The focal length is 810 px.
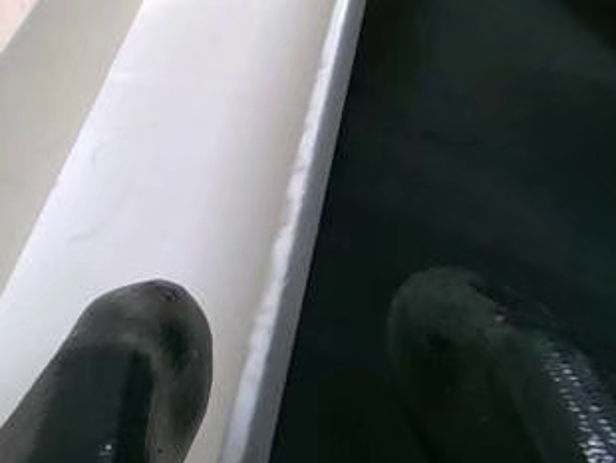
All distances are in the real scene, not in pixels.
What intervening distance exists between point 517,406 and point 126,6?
158mm

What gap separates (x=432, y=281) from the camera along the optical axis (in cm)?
9.7

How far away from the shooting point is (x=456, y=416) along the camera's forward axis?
80 millimetres

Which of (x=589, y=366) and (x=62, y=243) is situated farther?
(x=62, y=243)

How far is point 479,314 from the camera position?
0.273 feet

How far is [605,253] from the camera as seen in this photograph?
0.167 m

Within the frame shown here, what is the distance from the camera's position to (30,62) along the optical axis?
0.521 feet

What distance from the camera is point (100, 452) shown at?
0.062 meters

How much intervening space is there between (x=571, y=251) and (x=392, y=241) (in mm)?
35

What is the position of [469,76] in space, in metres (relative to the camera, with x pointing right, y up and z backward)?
(0.038, 0.037, -0.202)

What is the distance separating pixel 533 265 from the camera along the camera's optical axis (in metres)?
0.164

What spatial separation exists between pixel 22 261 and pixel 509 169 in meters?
0.104

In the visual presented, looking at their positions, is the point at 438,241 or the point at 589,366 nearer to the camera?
the point at 589,366

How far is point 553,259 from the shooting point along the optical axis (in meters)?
0.165

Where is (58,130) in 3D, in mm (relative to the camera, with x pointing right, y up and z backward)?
(-53, 21, -169)

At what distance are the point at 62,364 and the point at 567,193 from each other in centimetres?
13.0

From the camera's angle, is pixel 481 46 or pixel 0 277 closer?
pixel 0 277

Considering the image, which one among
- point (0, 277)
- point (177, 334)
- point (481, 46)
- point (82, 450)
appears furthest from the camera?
point (481, 46)

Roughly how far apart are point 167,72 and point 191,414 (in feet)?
0.400

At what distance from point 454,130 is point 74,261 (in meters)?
0.089

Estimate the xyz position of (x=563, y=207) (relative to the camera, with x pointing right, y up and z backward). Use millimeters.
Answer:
(52, 5, -174)

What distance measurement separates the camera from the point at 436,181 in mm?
178

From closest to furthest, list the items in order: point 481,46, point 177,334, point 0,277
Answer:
1. point 177,334
2. point 0,277
3. point 481,46
